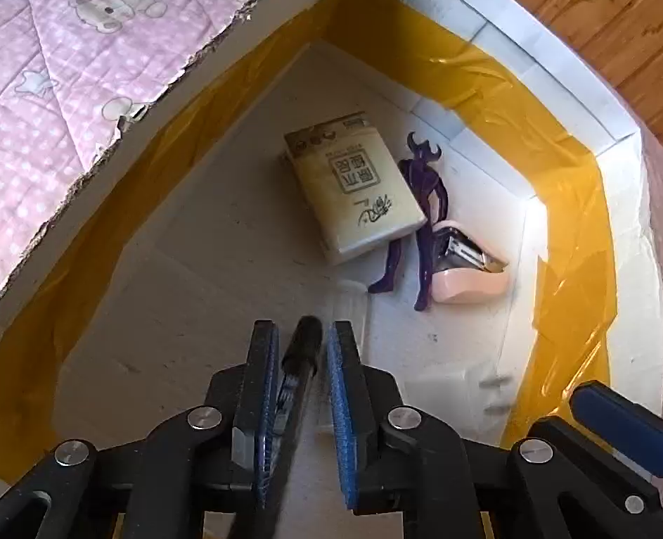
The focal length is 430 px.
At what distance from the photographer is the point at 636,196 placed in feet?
0.70

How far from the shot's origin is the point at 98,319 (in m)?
0.18

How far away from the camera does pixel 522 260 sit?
0.991 feet

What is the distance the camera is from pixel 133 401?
175 mm

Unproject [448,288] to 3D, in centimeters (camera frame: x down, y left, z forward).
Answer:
(1.2, -6.6, 24.2)

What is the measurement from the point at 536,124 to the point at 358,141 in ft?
0.45

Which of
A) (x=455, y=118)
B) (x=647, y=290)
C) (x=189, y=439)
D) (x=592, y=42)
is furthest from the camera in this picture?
(x=592, y=42)

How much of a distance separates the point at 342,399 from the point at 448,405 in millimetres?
174

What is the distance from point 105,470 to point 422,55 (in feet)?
0.92

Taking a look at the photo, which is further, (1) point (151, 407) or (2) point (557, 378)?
(2) point (557, 378)

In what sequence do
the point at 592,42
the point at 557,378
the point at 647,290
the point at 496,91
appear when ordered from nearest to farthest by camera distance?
the point at 647,290 → the point at 557,378 → the point at 496,91 → the point at 592,42

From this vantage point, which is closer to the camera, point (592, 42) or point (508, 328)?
point (508, 328)

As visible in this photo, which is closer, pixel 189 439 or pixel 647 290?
pixel 189 439

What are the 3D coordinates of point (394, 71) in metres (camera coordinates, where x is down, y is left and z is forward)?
(-0.135, -0.045, 0.276)

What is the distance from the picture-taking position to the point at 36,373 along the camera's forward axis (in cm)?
11.8

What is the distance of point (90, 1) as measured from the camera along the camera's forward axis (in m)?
0.23

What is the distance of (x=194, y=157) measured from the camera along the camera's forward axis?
17.7 cm

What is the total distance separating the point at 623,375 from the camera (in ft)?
0.57

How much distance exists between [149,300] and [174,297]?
0.01m

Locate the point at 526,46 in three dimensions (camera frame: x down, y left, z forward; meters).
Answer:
(-0.132, -0.122, 0.221)

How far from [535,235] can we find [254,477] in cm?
29.1

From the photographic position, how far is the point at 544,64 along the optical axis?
0.23 metres

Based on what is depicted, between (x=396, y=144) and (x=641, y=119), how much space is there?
22.05 inches
